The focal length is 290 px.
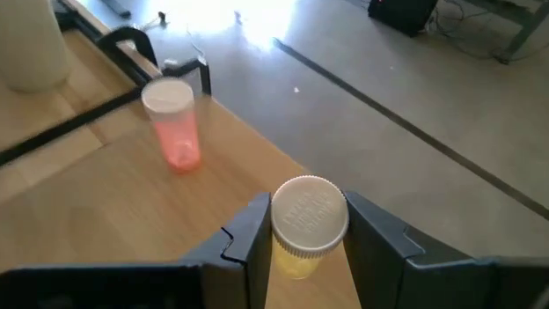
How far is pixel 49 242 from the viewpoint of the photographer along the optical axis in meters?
0.164

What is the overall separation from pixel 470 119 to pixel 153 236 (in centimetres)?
209.9

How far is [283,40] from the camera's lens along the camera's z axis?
2089 mm

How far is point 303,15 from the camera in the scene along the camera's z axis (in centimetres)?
233.6

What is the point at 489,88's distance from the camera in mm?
2008

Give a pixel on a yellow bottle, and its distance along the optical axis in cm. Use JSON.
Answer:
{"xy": [309, 225], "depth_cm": 9.0}

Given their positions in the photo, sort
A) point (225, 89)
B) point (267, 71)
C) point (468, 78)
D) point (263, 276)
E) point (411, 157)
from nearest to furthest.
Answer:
point (263, 276) < point (411, 157) < point (225, 89) < point (267, 71) < point (468, 78)

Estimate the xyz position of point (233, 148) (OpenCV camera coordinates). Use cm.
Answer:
(-3.1, -0.5, 22.1)

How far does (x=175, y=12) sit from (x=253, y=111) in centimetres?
119.3

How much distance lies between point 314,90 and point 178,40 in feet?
3.321

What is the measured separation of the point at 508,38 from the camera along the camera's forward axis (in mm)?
2488

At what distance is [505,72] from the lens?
84.63 inches

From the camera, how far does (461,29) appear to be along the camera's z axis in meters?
2.484

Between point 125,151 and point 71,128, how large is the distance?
3.9 centimetres

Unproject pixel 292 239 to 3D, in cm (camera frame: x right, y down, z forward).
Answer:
(0.6, 2.6, 8.8)

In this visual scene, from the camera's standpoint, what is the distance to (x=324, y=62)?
1969 millimetres

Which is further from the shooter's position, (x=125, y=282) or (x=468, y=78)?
(x=468, y=78)

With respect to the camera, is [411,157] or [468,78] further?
[468,78]
